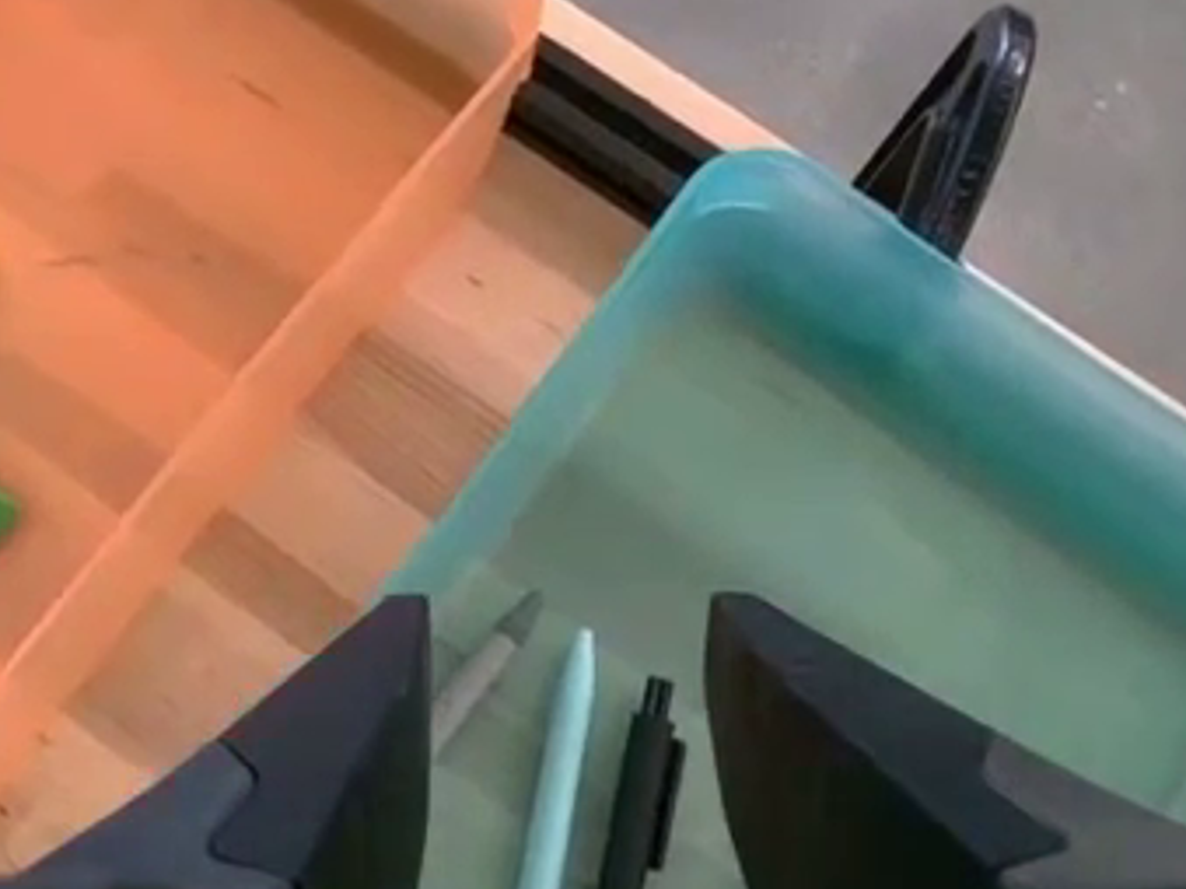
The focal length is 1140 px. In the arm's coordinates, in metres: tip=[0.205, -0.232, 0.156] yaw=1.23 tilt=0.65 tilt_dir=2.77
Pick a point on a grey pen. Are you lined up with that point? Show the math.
Grey pen: at (481, 670)
Where the gripper would land if lowered straight down: (509, 728)
Error right in the image ≈ -0.007 m
Error up in the image ≈ 0.013 m
Image right, in the arm's axes = (cos(yaw), sin(yaw)) = (cos(1.23), sin(1.23)) = (0.334, 0.942)
Image up, in the arm's axes = (-sin(yaw), cos(yaw)) = (-0.942, 0.334)
Move = error right × image right + error up × image up = -0.007 × (0.334, 0.942) + 0.013 × (-0.942, 0.334) = (-0.015, -0.002) m
Target = tip + move = (0.205, -0.232) + (-0.015, -0.002) = (0.190, -0.234) m
Length of the move = √((-0.015)² + (-0.002)²) = 0.015 m
Lined up (within 0.02 m)? 0.015 < 0.02, so yes
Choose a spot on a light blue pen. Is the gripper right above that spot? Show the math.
Light blue pen: at (575, 691)
Where the gripper would land if lowered straight down: (509, 728)
Error right in the image ≈ 0.015 m
Error up in the image ≈ 0.009 m
Image right, in the arm's axes = (cos(yaw), sin(yaw)) = (cos(1.23), sin(1.23)) = (0.334, 0.942)
Image up, in the arm's axes = (-sin(yaw), cos(yaw)) = (-0.942, 0.334)
Move = error right × image right + error up × image up = 0.015 × (0.334, 0.942) + 0.009 × (-0.942, 0.334) = (-0.003, 0.017) m
Target = tip + move = (0.205, -0.232) + (-0.003, 0.017) = (0.202, -0.215) m
Length of the move = √((-0.003)² + 0.017²) = 0.017 m
Lined up (within 0.02 m)? 0.017 < 0.02, so yes
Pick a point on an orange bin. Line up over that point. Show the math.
Orange bin: at (110, 43)
Where the gripper would land if lowered straight down: (509, 728)
Error right in the image ≈ -0.108 m
Error up in the image ≈ 0.179 m
Image right, in the arm's axes = (cos(yaw), sin(yaw)) = (cos(1.23), sin(1.23)) = (0.334, 0.942)
Image up, in the arm's axes = (-sin(yaw), cos(yaw)) = (-0.942, 0.334)
Move = error right × image right + error up × image up = -0.108 × (0.334, 0.942) + 0.179 × (-0.942, 0.334) = (-0.205, -0.042) m
Target = tip + move = (0.205, -0.232) + (-0.205, -0.042) = (0.000, -0.274) m
Length of the move = √((-0.205)² + (-0.042)²) = 0.209 m
Lined up already (within 0.02 m)? 0.209 ≥ 0.02, so no
